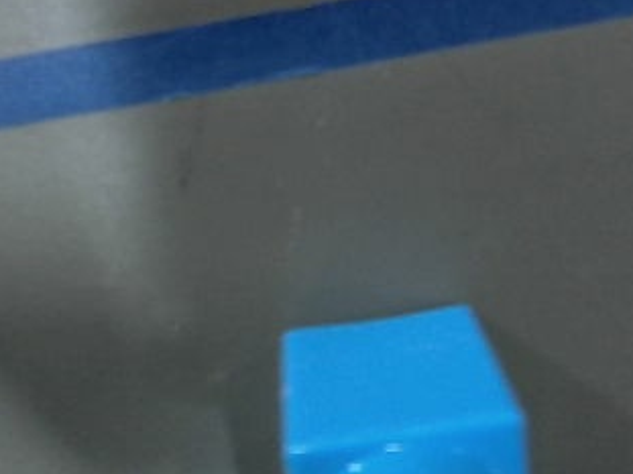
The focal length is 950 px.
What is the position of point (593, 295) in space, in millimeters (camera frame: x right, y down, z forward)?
(48, 10, 164)

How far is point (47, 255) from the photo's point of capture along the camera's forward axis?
0.516 ft

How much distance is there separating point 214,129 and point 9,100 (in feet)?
0.103

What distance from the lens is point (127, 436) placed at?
170 mm

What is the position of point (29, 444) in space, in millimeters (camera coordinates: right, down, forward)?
(-50, 36, 170)

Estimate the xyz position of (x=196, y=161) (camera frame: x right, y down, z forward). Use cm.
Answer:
(-1.9, -1.2, 15.2)

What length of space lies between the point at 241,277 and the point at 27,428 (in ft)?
0.154

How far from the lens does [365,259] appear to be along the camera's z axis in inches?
6.28

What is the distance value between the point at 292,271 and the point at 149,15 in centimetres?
4.7

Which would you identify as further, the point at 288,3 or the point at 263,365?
the point at 263,365

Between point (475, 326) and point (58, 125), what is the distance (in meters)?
0.074

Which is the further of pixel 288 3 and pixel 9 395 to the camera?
pixel 9 395

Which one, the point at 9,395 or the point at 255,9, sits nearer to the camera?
the point at 255,9

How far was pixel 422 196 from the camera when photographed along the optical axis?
0.512 feet

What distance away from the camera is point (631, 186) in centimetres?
15.7

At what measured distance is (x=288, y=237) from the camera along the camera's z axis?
15.8 cm

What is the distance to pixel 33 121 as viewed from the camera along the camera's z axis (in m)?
0.149

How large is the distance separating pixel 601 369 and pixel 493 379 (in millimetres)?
39

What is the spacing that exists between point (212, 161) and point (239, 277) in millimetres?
21

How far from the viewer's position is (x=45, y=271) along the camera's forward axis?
6.23 inches

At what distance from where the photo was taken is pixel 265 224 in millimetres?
157
